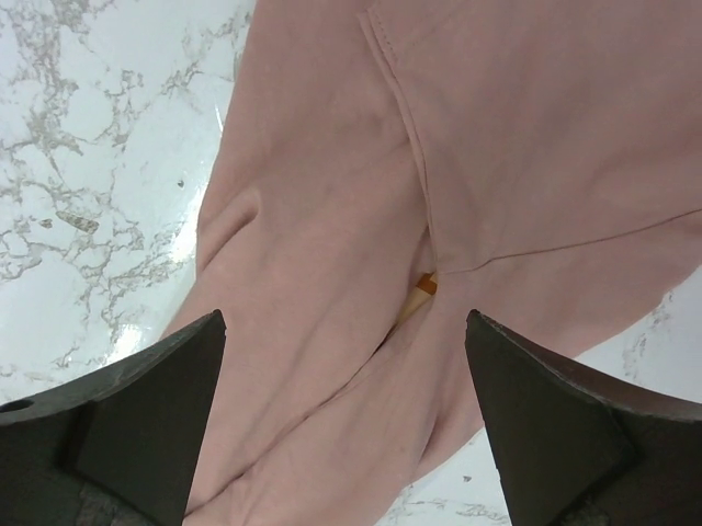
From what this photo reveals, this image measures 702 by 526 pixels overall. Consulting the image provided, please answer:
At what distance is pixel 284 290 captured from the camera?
0.799 ft

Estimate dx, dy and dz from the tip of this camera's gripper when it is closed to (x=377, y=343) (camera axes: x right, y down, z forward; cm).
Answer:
(1.8, 2.4, 9.2)

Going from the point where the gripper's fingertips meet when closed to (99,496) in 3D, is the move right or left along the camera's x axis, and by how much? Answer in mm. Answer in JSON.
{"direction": "left", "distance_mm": 43}

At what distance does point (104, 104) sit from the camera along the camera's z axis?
225 mm

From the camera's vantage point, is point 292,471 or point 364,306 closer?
point 364,306

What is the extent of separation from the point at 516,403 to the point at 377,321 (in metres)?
0.136

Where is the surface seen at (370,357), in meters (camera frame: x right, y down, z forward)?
(0.012, 0.054, 0.245)

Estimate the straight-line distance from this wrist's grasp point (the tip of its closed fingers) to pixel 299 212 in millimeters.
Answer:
96

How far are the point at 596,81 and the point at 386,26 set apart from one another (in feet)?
0.321

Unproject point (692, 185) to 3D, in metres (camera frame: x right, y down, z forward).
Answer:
(0.160, -0.036, 0.198)

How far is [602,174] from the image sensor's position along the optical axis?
203 mm

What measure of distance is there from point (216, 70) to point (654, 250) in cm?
23.1

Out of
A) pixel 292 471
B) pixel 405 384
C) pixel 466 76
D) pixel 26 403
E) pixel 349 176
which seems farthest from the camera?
pixel 292 471

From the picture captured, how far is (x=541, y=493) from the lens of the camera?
92 mm

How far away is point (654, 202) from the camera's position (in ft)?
0.671

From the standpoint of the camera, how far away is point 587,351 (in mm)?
234

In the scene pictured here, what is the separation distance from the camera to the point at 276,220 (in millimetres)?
231

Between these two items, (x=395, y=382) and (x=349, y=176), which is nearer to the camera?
(x=349, y=176)

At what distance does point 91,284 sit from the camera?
10.35 inches

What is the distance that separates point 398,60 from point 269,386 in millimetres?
196

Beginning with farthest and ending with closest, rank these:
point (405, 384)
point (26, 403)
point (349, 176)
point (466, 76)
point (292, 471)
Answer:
point (292, 471) > point (405, 384) > point (349, 176) > point (466, 76) > point (26, 403)

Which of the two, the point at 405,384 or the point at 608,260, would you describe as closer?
the point at 608,260

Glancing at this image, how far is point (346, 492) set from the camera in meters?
0.272

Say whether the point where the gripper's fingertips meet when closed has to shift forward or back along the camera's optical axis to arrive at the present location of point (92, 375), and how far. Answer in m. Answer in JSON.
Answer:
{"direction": "back", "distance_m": 0.056}

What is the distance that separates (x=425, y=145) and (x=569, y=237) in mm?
85

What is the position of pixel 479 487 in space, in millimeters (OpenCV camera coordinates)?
(84, 143, 273)

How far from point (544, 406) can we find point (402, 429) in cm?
17.5
